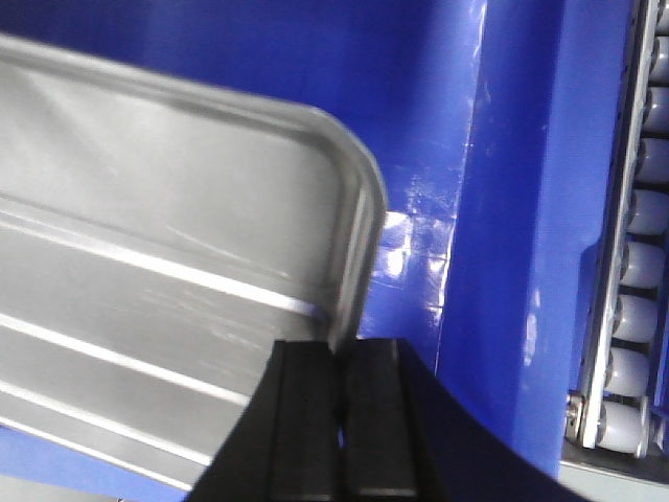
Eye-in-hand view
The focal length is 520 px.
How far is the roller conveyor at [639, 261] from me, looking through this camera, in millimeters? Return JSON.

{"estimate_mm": 351}

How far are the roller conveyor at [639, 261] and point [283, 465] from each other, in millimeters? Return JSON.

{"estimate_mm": 350}

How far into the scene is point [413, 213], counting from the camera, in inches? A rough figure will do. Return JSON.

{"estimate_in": 14}

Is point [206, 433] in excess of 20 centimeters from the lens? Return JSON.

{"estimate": false}

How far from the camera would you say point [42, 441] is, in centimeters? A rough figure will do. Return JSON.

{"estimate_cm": 20}

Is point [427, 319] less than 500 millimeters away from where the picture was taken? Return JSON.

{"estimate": true}

